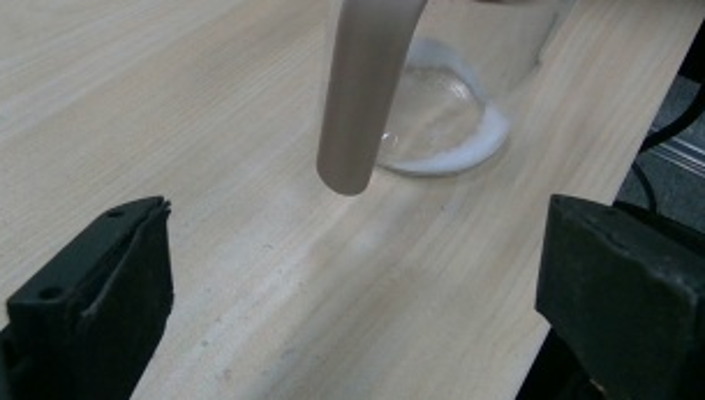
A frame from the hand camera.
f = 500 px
Question: Identify the one closer to the camera: the surface at 629,100 or the surface at 347,368.
Answer: That's the surface at 347,368.

